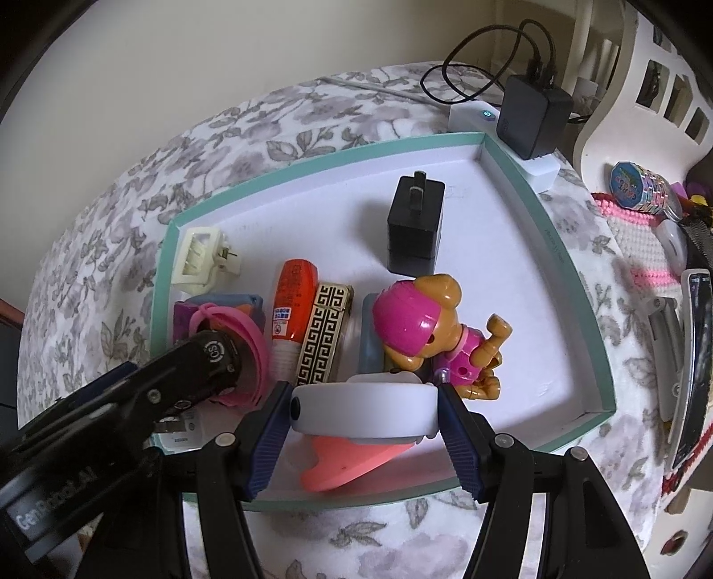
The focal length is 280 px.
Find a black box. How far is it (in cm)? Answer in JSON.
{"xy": [417, 208], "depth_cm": 13.3}
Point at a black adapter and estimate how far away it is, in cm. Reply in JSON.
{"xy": [533, 113], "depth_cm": 12.6}
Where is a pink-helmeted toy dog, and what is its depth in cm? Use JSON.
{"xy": [417, 324], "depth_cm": 11.3}
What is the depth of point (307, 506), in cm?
11.8
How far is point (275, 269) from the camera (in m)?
0.194
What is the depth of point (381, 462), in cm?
12.8
